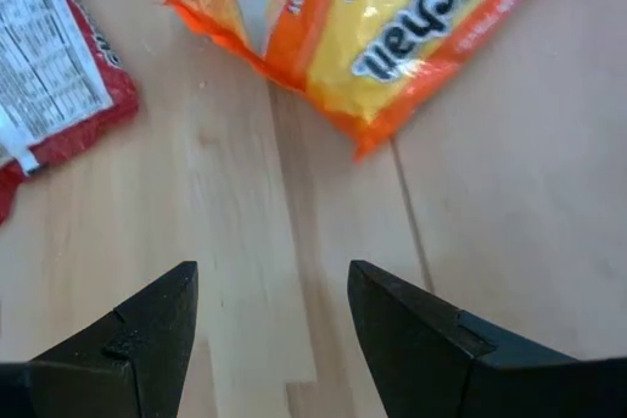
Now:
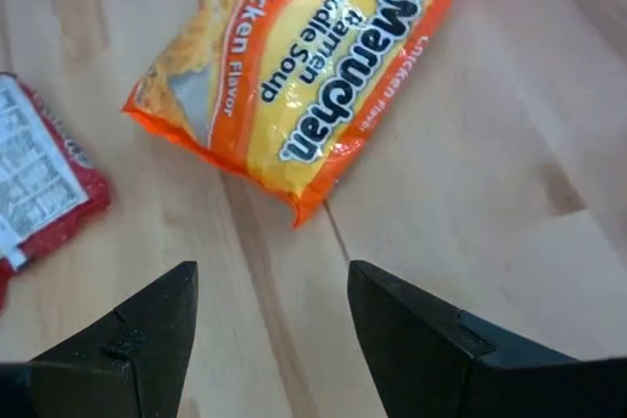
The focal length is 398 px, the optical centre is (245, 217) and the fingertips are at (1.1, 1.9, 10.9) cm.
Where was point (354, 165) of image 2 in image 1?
[438, 93]
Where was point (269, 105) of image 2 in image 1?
[348, 4]
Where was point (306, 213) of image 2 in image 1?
[370, 145]
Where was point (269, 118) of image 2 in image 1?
[345, 22]
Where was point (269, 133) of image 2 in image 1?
[342, 40]
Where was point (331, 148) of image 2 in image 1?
[415, 68]
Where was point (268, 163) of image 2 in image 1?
[335, 78]
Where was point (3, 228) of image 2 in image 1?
[15, 125]
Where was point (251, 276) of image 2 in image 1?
[290, 211]
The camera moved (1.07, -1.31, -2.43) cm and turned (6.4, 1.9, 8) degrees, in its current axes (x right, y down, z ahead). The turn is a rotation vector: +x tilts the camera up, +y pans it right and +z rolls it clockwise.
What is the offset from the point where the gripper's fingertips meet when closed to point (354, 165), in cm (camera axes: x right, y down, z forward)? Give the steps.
Match in image 1: (438, 93)
Lens distortion: small
Without the rotation = (438, 93) rotated by (-6.4, -1.9, -8) degrees = (401, 118)
Shift in x = 401 - 354 = 47 px
Pixels from centre = 401 - 245 = 156 px
Depth = (focal length * move right - pixels from centre * move ahead) / shift = (398 * 1.07 - 156 * (-2.43)) / 47 = (425.86 - (-379.08)) / 47 = 804.94 / 47 = 17.1 cm
Right of the camera = (x - centre x) * depth / focal length = (354 - 245) * 17.1 / 398 = 4.7 cm
Down from the camera = (y - centre y) * depth / focal length = (165 - 217) * 17.1 / 398 = -2.2 cm
Offset = (right, down, depth) - fingertips = (4.7, -2.2, 17.1) - (1.1, 1.9, 10.9) = (3.6, -4.1, 6.2) cm
If I closed now, would that point be between the fingertips? no
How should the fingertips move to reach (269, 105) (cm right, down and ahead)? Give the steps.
Match in image 1: (348, 4)
Lens distortion: small
Without the rotation = (348, 4) rotated by (-6.4, -1.9, -8) degrees = (303, 49)
Shift in y = 49 - 105 = -56 px
Pixels from centre = 49 - 217 = -168 px
Depth = (focal length * move down - pixels from centre * move ahead) / shift = (398 * (-1.31) - (-168) * (-2.43)) / (-56) = (-521.38 - 408.24) / (-56) = -929.62 / (-56) = 16.6 cm
Right of the camera = (x - centre x) * depth / focal length = (269 - 245) * 16.6 / 398 = 1.0 cm
Down from the camera = (y - centre y) * depth / focal length = (105 - 217) * 16.6 / 398 = -4.7 cm
Offset = (right, down, depth) - fingertips = (1.0, -4.7, 16.6) - (1.1, 1.9, 10.9) = (-0.1, -6.6, 5.7) cm
If I closed now, would that point be between the fingertips? no
